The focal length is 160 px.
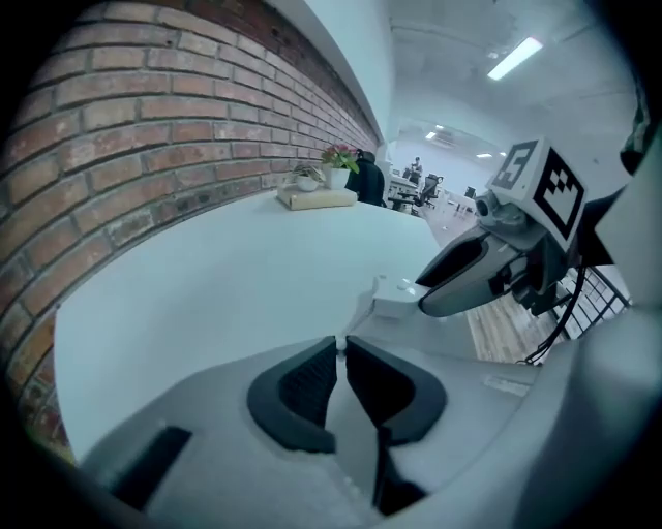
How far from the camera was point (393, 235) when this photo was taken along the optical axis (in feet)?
1.180

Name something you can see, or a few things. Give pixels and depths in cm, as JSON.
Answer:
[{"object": "case", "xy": [398, 298], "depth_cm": 14.6}]

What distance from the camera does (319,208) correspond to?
0.439m

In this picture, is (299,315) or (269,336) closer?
(269,336)

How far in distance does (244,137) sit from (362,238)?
18.70 inches

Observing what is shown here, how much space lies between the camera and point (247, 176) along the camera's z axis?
440 mm

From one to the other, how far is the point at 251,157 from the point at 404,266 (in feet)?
1.830

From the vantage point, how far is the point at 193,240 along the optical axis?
9.30 inches

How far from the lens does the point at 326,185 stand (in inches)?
18.61

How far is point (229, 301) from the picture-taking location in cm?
15.4

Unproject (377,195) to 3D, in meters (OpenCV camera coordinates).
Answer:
(0.255, -0.411, 0.909)

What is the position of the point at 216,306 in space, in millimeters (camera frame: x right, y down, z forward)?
(-131, 49, 145)

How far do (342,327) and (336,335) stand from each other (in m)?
0.011

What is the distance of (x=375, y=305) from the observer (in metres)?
0.150

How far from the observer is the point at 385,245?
31.0 centimetres

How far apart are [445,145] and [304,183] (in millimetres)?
5700

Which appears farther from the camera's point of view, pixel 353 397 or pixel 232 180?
pixel 232 180

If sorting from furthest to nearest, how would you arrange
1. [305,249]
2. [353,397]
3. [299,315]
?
[305,249] > [299,315] > [353,397]
